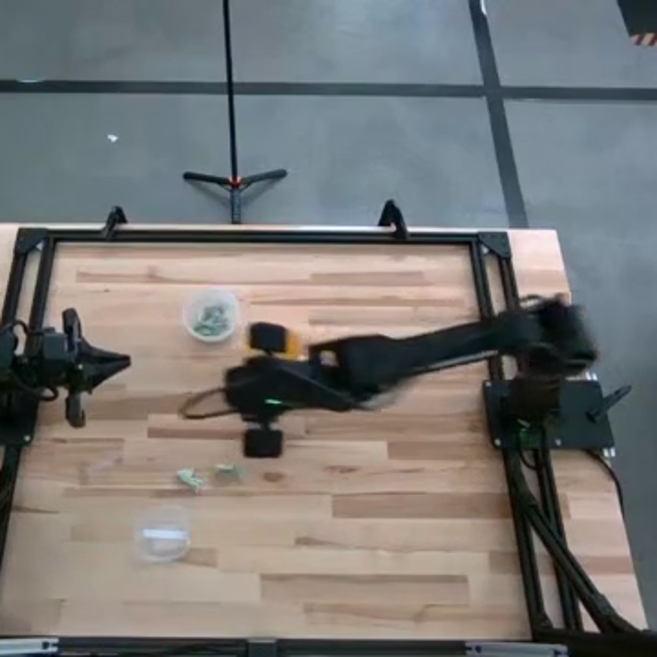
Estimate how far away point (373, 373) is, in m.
0.666
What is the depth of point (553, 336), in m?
0.684
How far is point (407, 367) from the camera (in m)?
0.666
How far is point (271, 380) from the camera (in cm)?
66.8
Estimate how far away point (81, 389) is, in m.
0.869
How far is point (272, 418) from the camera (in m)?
0.818
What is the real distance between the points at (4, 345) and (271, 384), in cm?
38.3
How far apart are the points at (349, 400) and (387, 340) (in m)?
0.084
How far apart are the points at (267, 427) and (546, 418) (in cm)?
45.0
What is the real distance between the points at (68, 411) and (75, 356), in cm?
9.9
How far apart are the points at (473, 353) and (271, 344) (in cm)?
27.4
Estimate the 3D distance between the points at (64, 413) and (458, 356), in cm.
54.1
